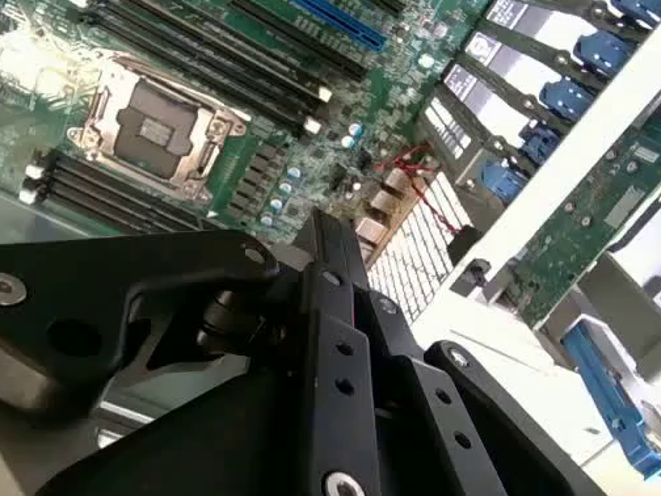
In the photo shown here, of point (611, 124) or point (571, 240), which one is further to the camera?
point (571, 240)

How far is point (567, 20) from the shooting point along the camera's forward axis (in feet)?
1.03

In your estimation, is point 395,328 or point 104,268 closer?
point 104,268

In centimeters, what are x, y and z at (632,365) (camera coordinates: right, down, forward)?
(22.2, 8.7, 38.7)

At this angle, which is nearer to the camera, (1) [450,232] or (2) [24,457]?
(2) [24,457]

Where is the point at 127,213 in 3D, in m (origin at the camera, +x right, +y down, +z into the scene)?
(-0.144, -0.025, 0.362)

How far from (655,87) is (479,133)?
0.08 meters

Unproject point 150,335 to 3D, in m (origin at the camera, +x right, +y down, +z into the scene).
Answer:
(-0.032, 0.015, 0.090)

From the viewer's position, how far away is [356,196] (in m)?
0.36

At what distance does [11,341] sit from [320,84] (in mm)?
281

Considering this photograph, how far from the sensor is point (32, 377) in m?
0.06

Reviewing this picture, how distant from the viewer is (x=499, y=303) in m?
0.39

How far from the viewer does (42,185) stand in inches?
13.31

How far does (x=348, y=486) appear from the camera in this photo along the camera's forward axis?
0.06 meters

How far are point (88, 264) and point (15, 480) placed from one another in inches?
1.37

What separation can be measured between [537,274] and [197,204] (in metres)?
0.24

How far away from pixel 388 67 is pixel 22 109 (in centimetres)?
23.4

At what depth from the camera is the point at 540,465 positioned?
0.09m

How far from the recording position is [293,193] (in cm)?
35.9

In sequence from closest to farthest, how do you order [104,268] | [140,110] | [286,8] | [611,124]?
[104,268], [611,124], [286,8], [140,110]

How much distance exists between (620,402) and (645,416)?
1.5 cm

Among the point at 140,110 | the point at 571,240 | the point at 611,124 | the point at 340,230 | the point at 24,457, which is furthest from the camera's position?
the point at 571,240

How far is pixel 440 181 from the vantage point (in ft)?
1.02
